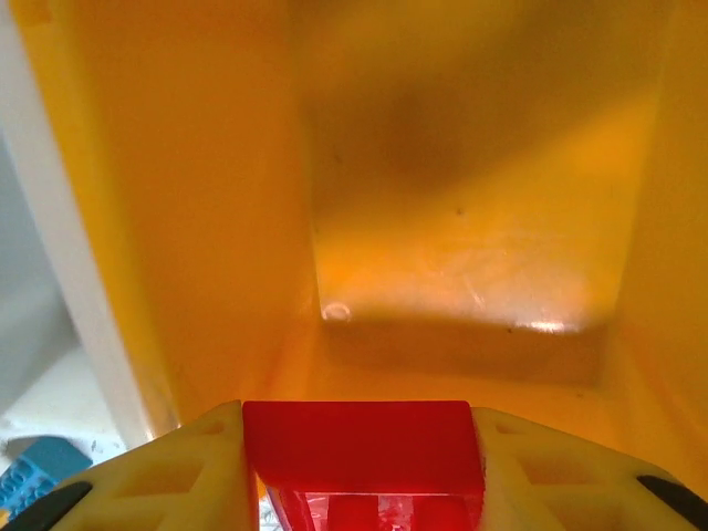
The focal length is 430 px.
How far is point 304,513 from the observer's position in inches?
3.03

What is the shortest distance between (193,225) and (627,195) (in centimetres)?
11.5

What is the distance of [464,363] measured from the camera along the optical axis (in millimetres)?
154

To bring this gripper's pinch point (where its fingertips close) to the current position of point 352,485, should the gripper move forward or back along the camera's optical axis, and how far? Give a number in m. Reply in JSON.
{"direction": "back", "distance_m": 0.022}

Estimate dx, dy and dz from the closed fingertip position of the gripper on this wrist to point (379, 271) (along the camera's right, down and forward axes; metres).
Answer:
(0.007, -0.033, 0.054)

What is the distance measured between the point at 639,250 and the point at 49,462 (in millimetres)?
289

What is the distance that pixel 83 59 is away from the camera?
0.204 feet

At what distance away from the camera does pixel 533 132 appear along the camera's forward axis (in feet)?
0.39

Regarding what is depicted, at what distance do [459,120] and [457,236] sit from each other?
1.38 inches

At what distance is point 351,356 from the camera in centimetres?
16.3

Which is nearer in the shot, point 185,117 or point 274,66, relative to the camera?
point 185,117

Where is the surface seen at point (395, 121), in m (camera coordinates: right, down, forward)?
(0.011, -0.042, 0.125)

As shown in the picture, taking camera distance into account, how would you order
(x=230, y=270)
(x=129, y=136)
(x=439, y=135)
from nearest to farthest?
(x=129, y=136) → (x=230, y=270) → (x=439, y=135)

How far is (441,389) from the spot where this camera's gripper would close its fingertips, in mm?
69

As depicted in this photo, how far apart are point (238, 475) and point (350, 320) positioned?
0.09 metres

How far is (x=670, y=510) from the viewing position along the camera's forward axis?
55mm

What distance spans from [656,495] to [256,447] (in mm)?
61

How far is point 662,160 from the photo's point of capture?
0.11m

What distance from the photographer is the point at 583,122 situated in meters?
0.12

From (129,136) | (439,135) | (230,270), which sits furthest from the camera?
(439,135)

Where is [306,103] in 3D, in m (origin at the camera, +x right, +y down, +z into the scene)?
(-0.015, -0.048, 0.128)

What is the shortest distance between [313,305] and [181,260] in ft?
0.23

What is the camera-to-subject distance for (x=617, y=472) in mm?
63

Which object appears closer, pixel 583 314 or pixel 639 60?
pixel 639 60

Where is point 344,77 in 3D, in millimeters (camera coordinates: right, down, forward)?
(-4, -54, 123)

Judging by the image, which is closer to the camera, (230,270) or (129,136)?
(129,136)

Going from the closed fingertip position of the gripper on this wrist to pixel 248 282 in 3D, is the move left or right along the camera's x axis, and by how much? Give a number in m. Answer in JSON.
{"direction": "left", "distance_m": 0.029}
